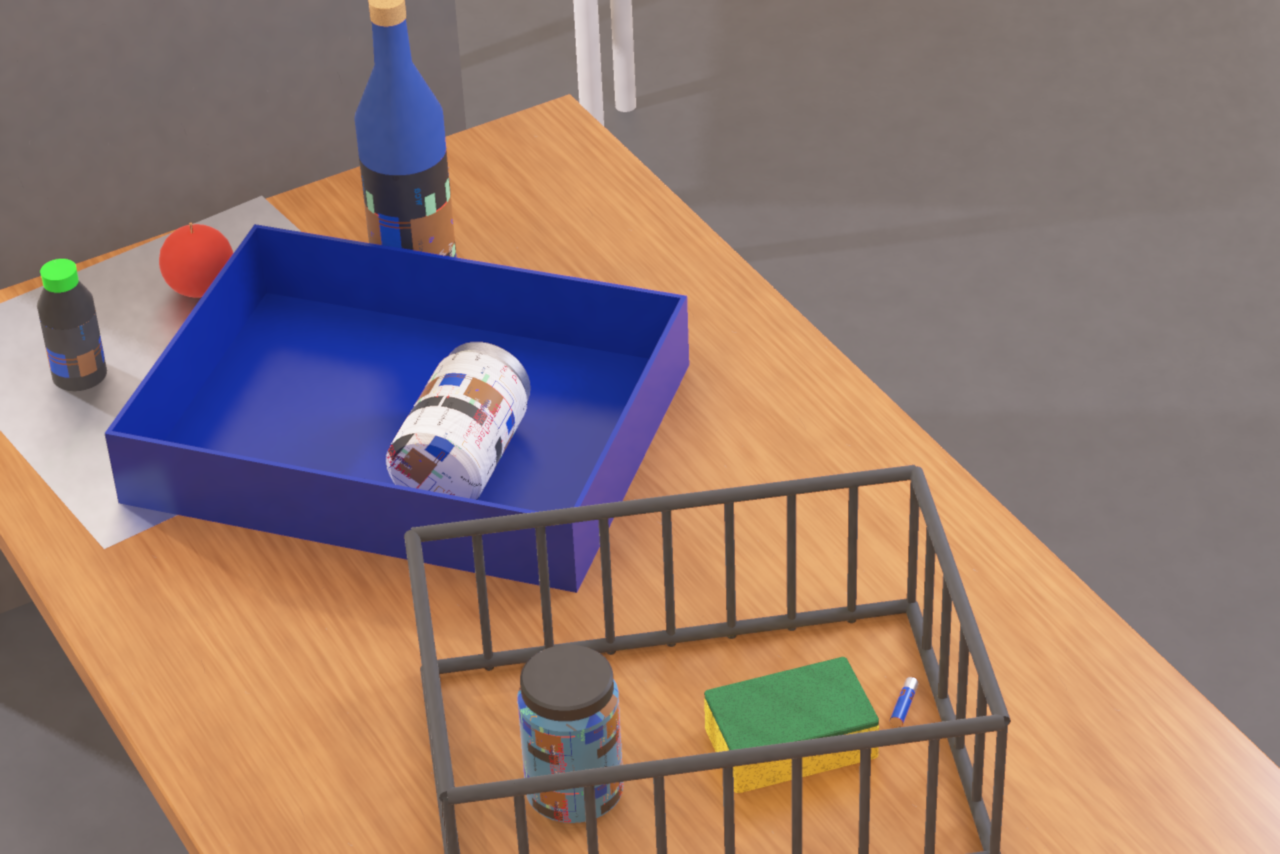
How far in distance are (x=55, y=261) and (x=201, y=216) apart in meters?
0.58

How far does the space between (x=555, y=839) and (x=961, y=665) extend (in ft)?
1.04

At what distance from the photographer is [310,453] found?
2.42 m

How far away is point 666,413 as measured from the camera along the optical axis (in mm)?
2451

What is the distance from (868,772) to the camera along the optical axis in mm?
1964

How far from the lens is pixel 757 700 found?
2127 mm

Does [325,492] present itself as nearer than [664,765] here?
No

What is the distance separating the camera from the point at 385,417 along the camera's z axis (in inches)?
96.64

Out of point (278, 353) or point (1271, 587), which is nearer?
point (278, 353)

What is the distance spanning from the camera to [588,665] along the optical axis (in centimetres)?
204.8

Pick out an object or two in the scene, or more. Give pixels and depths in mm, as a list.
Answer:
- bottle (70, 328): 2460 mm

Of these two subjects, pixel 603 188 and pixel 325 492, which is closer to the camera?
pixel 325 492

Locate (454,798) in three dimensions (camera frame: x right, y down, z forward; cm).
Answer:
(-12.3, 24.6, 191.7)

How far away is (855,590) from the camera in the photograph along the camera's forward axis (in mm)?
2224

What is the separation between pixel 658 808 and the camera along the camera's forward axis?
1955 mm

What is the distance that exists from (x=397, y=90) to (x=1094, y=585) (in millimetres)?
1108

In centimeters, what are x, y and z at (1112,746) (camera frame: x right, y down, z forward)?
(34.8, 23.5, 213.4)

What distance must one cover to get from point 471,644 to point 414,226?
1.440 ft
